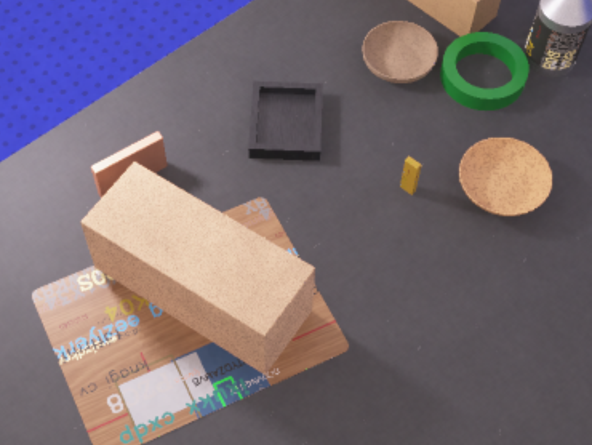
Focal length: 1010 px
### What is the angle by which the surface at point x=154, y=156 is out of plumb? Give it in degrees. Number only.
0

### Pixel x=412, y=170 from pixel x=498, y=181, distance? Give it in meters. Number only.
0.12

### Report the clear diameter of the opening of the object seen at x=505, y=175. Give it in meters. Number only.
0.11

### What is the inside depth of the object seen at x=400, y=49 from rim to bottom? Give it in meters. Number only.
0.02

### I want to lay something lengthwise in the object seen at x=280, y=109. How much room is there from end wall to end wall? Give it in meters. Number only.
0.09

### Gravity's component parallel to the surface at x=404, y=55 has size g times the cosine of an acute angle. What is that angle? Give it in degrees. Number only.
90

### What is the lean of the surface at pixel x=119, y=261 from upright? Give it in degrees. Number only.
0

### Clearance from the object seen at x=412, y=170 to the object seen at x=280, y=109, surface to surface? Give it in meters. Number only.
0.10

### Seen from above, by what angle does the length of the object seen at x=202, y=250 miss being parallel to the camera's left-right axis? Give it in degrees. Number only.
33

